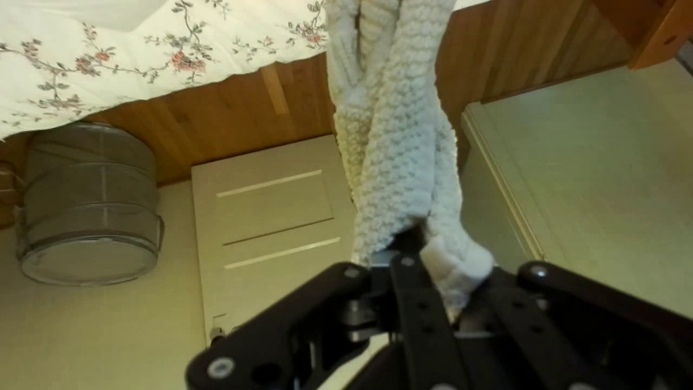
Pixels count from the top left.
| range the surface at (178, 346) to the surface at (399, 109) | 5.5 ft. |
| the surface at (406, 153) depth | 0.5 ft. |
| estimated 3D distance, the surface at (576, 127) to the surface at (127, 186) | 6.5 ft. |
| relative depth the surface at (127, 186) wrt the surface at (374, 148) | 4.3 ft. |
| the surface at (399, 109) or the surface at (576, 127) farther away | The surface at (576, 127). |
| depth at the surface at (104, 171) | 4.6 ft. |
| camera range to the surface at (178, 346) | 5.1 ft. |
